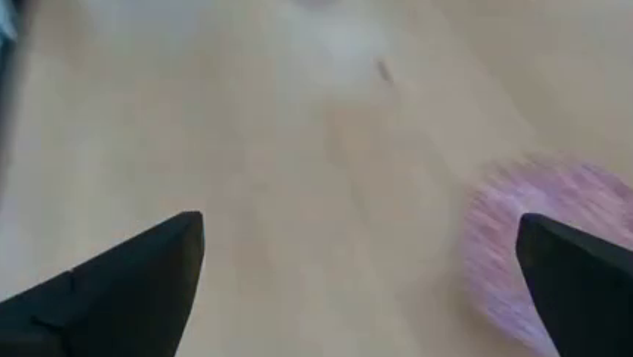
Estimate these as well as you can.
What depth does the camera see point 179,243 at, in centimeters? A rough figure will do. 9
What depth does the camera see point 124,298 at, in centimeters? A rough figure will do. 7
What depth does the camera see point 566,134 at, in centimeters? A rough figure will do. 22
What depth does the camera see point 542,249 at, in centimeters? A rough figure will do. 10
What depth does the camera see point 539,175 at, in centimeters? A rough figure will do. 17
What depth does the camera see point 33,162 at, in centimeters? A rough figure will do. 28
